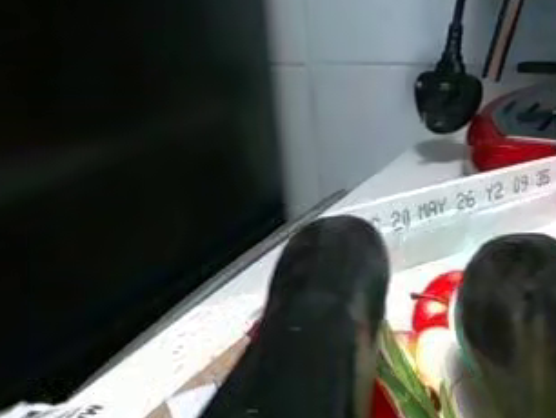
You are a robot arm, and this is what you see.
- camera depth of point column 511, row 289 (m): 0.088
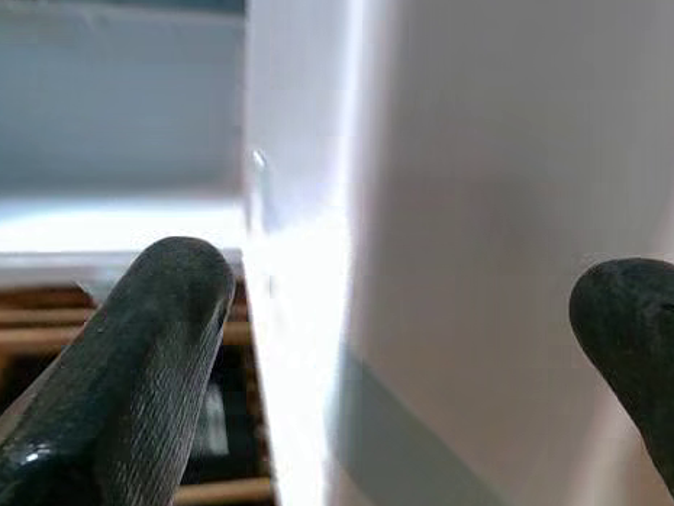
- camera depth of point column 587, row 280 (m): 0.097
